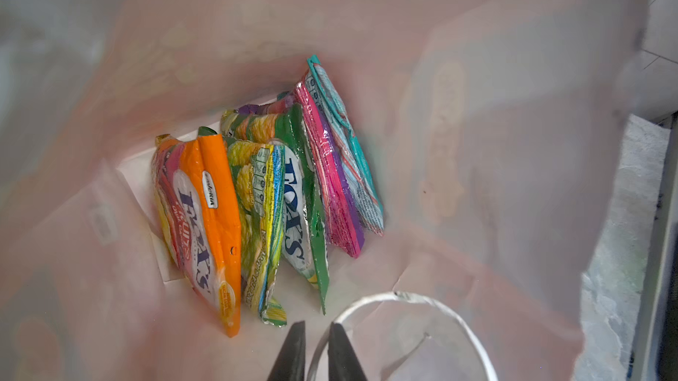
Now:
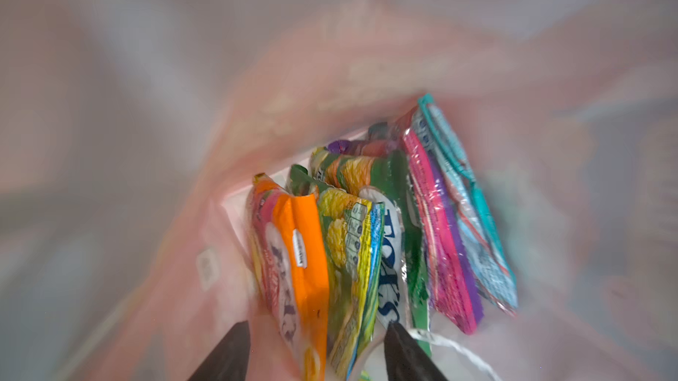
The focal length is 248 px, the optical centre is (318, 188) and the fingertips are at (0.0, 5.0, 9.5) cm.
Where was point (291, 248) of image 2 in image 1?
[201, 190]
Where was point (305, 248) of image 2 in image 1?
[215, 188]
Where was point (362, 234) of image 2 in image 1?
[267, 173]
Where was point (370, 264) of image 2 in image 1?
[274, 198]
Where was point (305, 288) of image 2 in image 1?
[218, 228]
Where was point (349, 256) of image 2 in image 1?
[256, 196]
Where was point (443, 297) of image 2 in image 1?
[336, 229]
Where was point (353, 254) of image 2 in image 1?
[260, 192]
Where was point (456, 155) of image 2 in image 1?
[338, 109]
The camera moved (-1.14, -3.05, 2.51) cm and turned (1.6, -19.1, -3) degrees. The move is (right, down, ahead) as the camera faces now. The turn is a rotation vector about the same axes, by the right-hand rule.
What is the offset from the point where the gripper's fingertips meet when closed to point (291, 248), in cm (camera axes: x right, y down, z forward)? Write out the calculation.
Match in image 1: (201, 190)
Lens distortion: small
With the camera's turn undone = (201, 190) rotated by (-1.6, 19.1, 3) degrees = (291, 193)
Disparity in y = 193 - 248 = -55 px
Pixels from centre = 193 - 188 = 5 px
Depth = (focal length * move down - pixels from centre * move ahead) / disparity = (248 * (-3.05) - 5 * 2.51) / (-55) = (-756.4 - 12.55) / (-55) = -768.95 / (-55) = 14.0 cm
Right of the camera ~ -1.5 cm
Down from the camera ~ 3.1 cm
Offset = (right, down, depth) - fingertips = (-1.5, 3.1, 14.0) - (0.0, 5.0, 9.5) = (-1.5, -1.9, 4.5) cm
Is that point where the fingertips would close? no
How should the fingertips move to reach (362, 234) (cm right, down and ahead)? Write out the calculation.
Match in image 1: (267, 173)
Lens distortion: small
With the camera's turn undone = (267, 173) rotated by (-1.6, 19.1, 3) degrees = (351, 180)
Disparity in y = 180 - 234 = -54 px
Pixels from centre = 180 - 188 = -8 px
Depth = (focal length * move down - pixels from centre * move ahead) / disparity = (248 * (-3.05) - (-8) * 2.51) / (-54) = (-756.4 - (-20.08)) / (-54) = -736.32 / (-54) = 13.6 cm
Right of the camera = (x - centre x) * depth / focal length = (362 - 318) * 13.6 / 248 = 2.4 cm
Down from the camera = (y - centre y) * depth / focal length = (234 - 188) * 13.6 / 248 = 2.5 cm
Offset = (right, down, depth) - fingertips = (2.4, 2.5, 13.6) - (0.0, 5.0, 9.5) = (2.4, -2.5, 4.1) cm
Is that point where the fingertips would close? no
